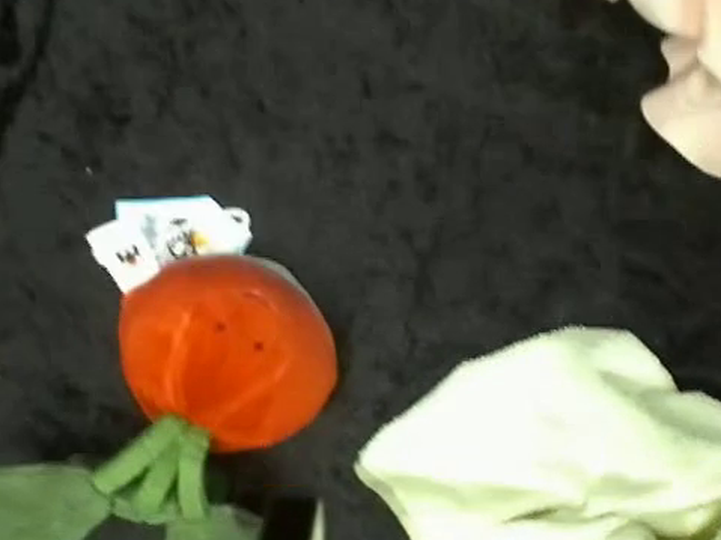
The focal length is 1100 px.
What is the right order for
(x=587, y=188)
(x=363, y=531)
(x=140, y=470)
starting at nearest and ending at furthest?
(x=140, y=470) → (x=587, y=188) → (x=363, y=531)

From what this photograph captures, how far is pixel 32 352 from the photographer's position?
0.483 m

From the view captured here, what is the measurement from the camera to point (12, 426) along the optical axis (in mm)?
490

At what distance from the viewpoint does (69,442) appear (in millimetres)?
489

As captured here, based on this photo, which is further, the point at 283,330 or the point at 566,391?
the point at 566,391

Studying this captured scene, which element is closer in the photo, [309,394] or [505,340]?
[309,394]

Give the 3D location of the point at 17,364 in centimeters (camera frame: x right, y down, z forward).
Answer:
(-14.8, 4.2, 48.4)

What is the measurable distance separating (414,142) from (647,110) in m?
0.091

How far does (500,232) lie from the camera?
0.448 metres

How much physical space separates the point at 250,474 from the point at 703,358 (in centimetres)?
20.0

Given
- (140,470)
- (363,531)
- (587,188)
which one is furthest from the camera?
(363,531)

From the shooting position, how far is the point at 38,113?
46.0 cm

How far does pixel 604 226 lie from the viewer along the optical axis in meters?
0.443

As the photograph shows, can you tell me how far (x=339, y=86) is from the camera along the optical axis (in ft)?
1.458

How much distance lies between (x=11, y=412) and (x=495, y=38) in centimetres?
26.1

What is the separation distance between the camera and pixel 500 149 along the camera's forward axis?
44.2 centimetres

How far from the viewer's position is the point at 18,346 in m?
0.482

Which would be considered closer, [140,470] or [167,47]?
[140,470]

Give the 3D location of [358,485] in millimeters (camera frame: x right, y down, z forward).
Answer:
(-1, 95, 478)

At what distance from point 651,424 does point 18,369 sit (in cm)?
26.9

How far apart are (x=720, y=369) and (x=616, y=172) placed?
93mm

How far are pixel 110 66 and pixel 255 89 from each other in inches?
2.29

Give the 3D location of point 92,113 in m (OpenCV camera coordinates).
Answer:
(-0.107, -0.062, 0.458)
